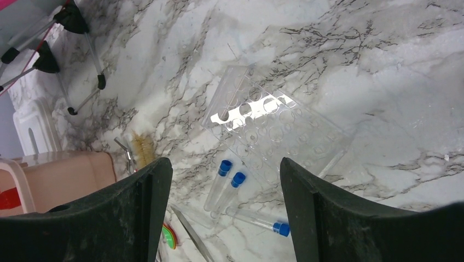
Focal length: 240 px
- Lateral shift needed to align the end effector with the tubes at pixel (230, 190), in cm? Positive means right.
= +0.1
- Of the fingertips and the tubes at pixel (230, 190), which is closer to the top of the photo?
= the fingertips
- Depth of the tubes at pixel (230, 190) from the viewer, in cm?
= 30.0
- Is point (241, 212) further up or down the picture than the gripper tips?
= down
